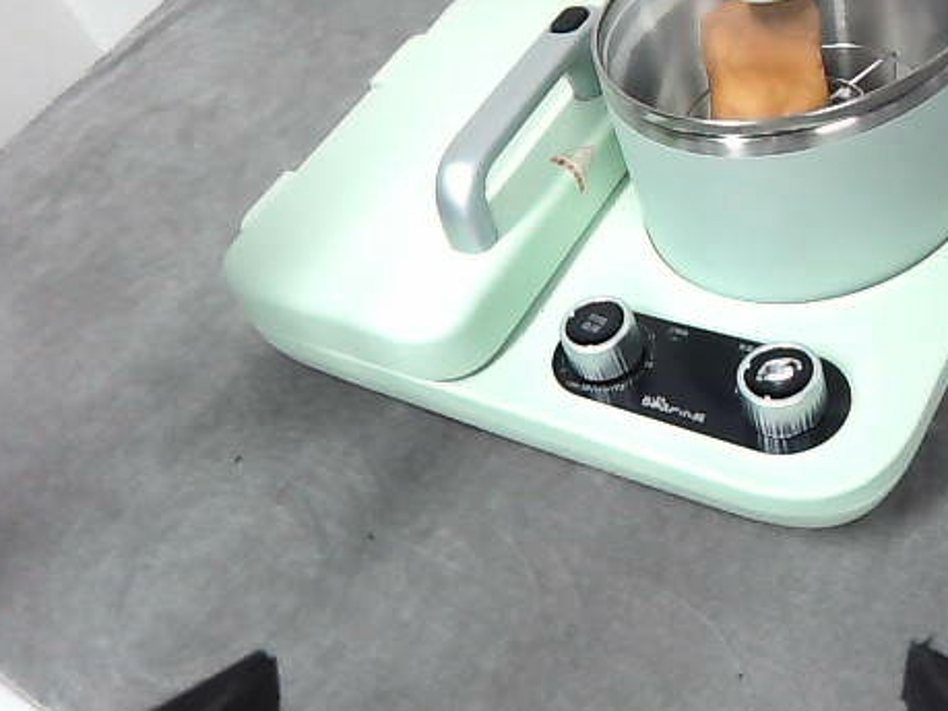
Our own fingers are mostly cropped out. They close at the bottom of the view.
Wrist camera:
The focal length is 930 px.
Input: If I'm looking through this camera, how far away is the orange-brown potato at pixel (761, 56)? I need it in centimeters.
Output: 36.8cm.
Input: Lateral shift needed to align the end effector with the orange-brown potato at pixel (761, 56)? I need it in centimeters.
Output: Right 6.7cm.
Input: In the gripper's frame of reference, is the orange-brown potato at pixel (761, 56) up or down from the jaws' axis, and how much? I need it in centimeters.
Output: Up 8.5cm.
